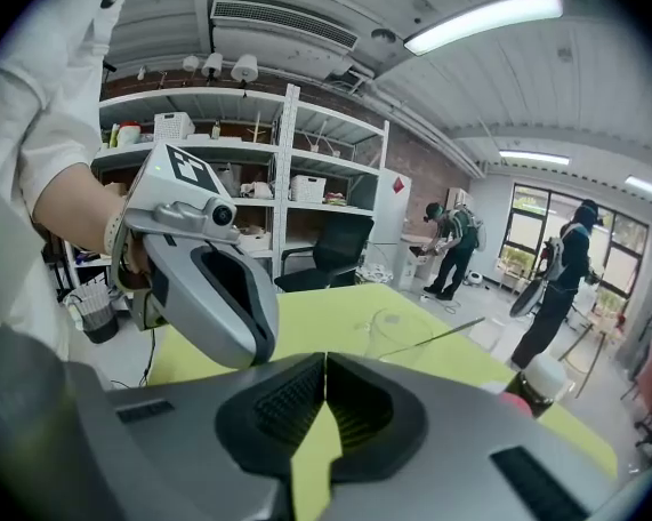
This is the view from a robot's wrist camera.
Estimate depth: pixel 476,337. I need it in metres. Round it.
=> ~1.43 m
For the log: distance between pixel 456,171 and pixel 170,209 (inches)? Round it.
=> ~185 in
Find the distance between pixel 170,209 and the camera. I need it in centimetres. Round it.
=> ~10 cm
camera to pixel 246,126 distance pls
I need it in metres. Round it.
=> ~1.42 m
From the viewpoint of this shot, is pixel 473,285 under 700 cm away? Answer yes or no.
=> yes
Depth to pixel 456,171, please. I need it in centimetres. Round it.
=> ~310 cm
